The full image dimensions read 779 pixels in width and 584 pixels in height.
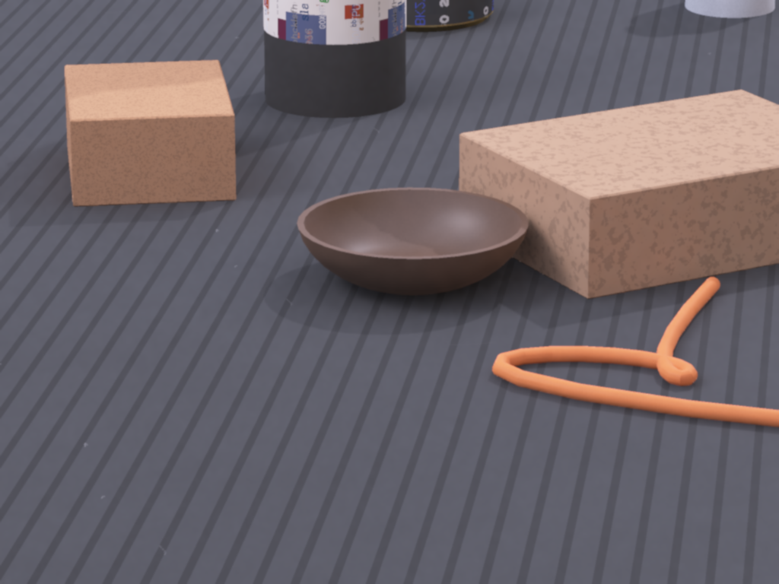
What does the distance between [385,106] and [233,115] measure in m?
0.177

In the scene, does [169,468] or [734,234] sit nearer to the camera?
[169,468]

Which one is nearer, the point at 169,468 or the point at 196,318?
the point at 169,468

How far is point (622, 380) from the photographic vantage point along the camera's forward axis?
4.272 ft

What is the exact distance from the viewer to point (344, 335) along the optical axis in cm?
135.4

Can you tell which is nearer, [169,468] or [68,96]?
[169,468]

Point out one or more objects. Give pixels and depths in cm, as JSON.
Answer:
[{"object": "bowl", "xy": [414, 235], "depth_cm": 145.6}]

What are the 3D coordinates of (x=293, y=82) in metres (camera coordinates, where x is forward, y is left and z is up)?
(1.672, 0.051, 0.111)

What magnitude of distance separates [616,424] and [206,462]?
0.165 metres

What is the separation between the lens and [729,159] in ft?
4.710

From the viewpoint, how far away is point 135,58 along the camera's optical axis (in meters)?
1.787

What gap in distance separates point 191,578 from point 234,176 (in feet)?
1.449

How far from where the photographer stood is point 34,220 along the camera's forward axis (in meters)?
1.505

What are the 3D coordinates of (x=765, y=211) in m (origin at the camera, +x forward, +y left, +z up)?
(1.430, -0.170, 0.036)

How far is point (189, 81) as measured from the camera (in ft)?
5.167

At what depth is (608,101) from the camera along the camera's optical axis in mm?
1701

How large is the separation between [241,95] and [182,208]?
7.98 inches

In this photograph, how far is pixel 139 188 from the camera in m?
1.526
